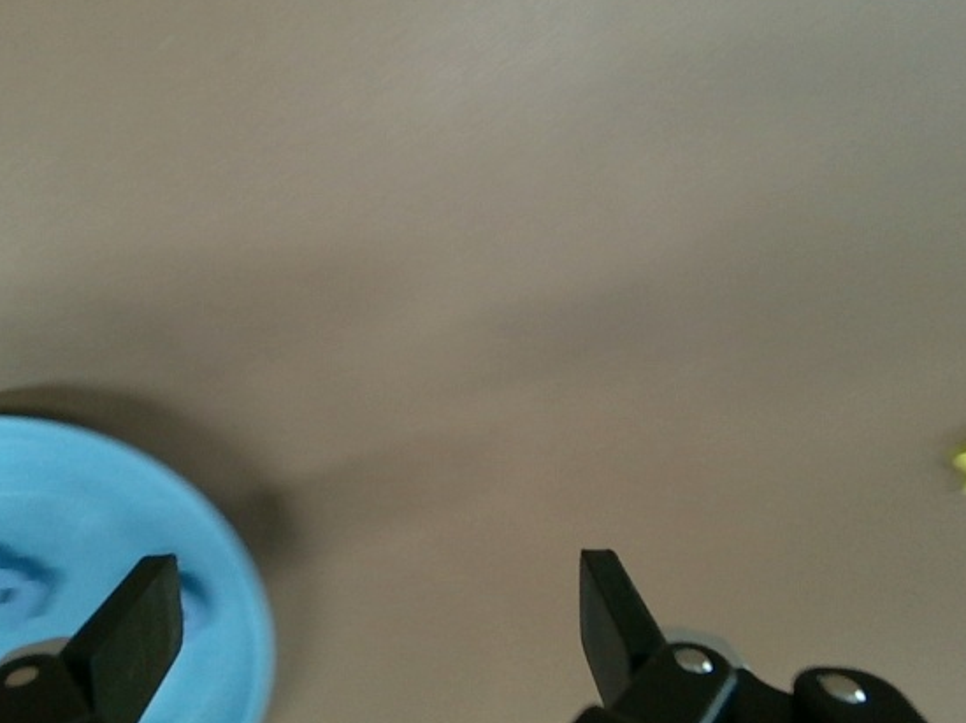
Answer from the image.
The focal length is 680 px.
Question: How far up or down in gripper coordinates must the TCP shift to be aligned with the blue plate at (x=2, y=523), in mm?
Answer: down: 34

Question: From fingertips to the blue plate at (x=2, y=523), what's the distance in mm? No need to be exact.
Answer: 187

